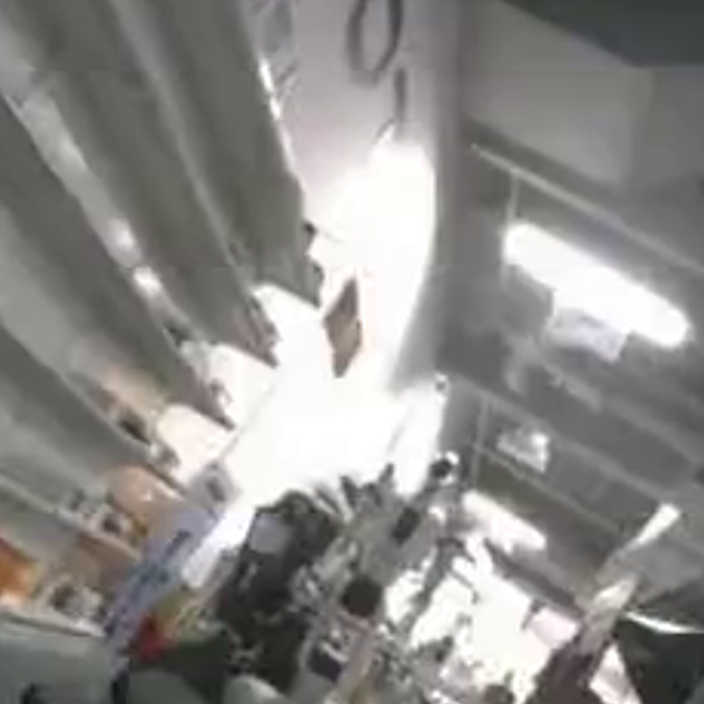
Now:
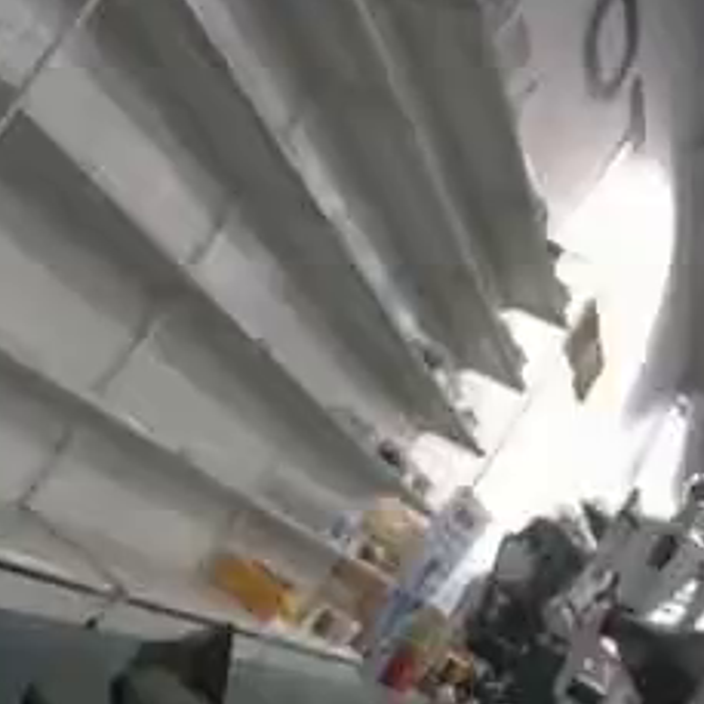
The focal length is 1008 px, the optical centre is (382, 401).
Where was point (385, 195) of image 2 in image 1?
[132, 165]
